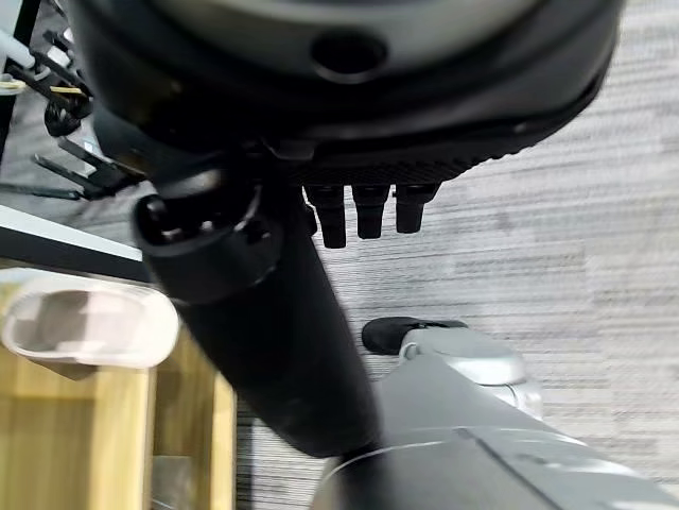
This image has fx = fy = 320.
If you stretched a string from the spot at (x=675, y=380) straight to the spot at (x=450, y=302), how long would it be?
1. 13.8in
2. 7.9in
1. 13.8in

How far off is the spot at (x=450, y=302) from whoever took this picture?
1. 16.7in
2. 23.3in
2. 23.3in

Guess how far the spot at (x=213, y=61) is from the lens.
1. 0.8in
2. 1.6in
2. 1.6in

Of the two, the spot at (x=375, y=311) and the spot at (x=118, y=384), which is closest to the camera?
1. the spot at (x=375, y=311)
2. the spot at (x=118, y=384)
2. the spot at (x=118, y=384)

